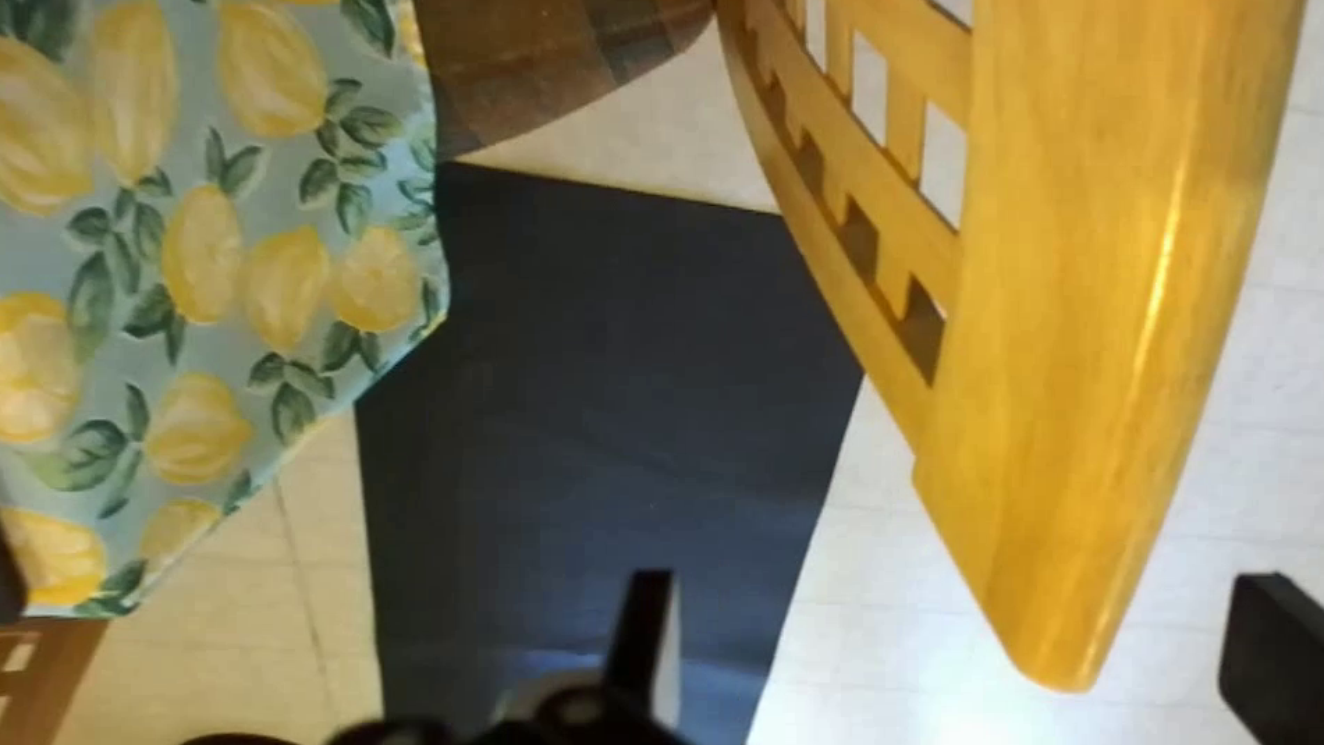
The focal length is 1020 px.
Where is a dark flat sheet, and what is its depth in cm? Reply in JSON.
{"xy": [610, 433], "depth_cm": 149.7}
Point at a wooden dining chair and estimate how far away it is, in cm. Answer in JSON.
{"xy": [1097, 294], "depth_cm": 24.1}
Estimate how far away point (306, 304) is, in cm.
69.6
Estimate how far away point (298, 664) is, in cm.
185.4
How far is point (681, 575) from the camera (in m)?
1.68
